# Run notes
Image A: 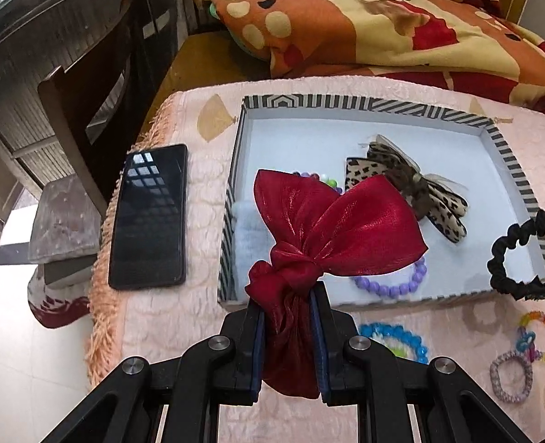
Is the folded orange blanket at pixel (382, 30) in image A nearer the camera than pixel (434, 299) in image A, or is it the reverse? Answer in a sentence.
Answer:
Looking at the folded orange blanket at pixel (382, 30) in image A and pixel (434, 299) in image A, what sits nearer the lens is pixel (434, 299) in image A.
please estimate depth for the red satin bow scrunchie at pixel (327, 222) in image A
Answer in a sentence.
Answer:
The estimated depth of the red satin bow scrunchie at pixel (327, 222) in image A from the camera is 12.1 centimeters.
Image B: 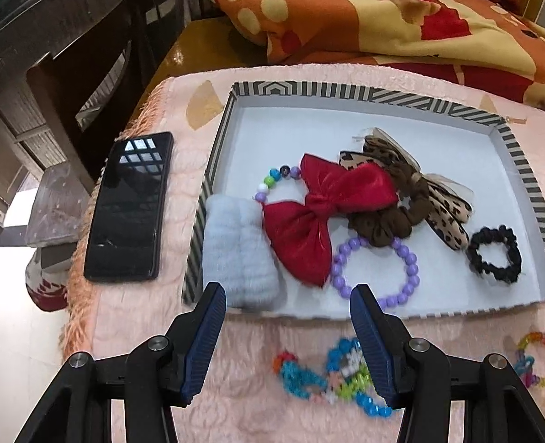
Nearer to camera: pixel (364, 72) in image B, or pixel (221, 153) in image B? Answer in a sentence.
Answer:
Comparing pixel (364, 72) in image B and pixel (221, 153) in image B, the smaller distance from the camera belongs to pixel (221, 153) in image B.
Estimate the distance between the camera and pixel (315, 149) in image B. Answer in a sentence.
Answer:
The range from the camera to pixel (315, 149) in image B is 26.5 centimeters.
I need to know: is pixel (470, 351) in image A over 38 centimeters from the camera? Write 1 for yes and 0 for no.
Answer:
0
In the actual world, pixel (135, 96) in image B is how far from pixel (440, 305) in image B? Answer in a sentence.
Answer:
The Euclidean distance from pixel (135, 96) in image B to pixel (440, 305) in image B measures 64.4 centimeters.
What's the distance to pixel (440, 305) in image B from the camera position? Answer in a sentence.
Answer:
The camera sees pixel (440, 305) in image B at a depth of 19.0 centimeters.
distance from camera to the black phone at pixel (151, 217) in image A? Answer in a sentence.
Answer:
The black phone at pixel (151, 217) in image A lies at roughly 25.4 centimeters from the camera.
